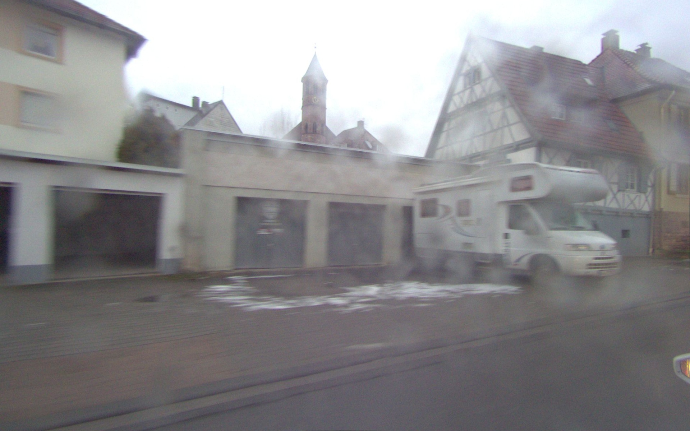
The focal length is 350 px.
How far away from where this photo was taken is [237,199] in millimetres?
10909

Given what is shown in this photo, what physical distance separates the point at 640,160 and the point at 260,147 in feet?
57.3

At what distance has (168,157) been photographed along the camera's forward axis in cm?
1551

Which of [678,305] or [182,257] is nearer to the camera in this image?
[678,305]

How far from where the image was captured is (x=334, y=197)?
39.8 feet

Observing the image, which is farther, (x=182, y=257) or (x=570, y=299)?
(x=182, y=257)

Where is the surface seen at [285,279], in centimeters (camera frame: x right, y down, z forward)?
(-163, 154, 922)

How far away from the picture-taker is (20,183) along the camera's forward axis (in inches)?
299

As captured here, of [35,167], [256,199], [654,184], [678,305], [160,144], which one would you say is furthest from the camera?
[654,184]

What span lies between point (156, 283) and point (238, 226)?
10.6ft

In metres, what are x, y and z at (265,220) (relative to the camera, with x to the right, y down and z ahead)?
(-2.63, 0.08, 11.31)

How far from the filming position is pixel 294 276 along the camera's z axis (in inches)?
389

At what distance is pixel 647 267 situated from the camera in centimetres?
1143

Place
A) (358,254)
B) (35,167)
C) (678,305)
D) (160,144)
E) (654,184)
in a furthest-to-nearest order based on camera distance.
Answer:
(654,184) → (160,144) → (358,254) → (35,167) → (678,305)

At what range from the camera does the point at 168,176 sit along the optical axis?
9.58m

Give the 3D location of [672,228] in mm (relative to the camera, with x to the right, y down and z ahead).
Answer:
(16051, 486, 17459)

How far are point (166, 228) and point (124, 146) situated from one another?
25.0 feet

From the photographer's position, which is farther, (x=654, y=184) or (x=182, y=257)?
(x=654, y=184)

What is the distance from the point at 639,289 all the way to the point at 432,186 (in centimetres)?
586

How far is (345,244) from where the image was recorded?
12.6 m

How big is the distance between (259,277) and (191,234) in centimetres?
232

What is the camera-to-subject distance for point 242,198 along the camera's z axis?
11.0 metres

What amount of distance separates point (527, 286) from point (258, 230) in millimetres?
7670
